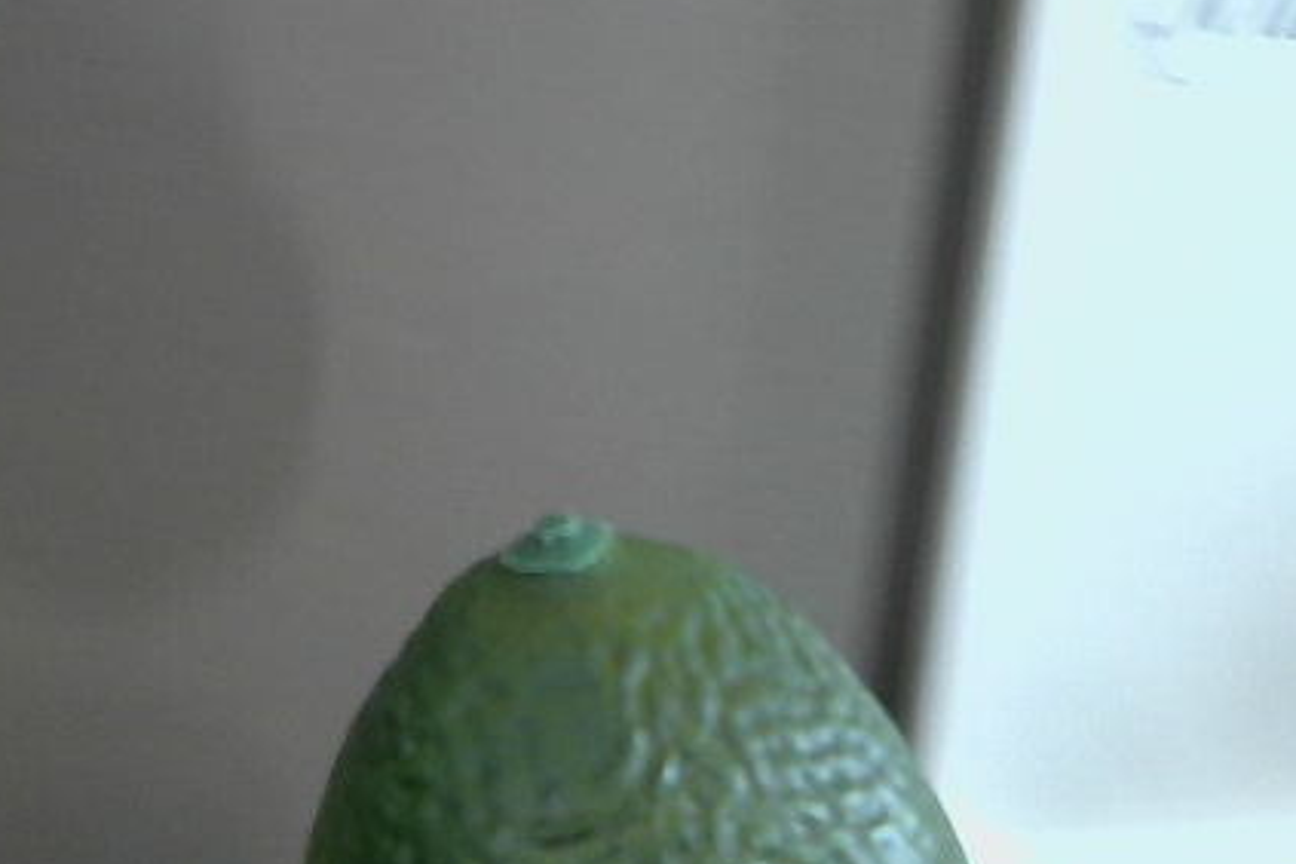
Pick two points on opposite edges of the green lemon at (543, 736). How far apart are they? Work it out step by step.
True span ≈ 5.1 cm
Edge pixels: (347, 736), (899, 736)
Apparent span = 899 − 347 = 552 px
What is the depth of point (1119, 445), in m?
0.276
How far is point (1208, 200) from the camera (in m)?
0.275
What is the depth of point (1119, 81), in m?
0.267
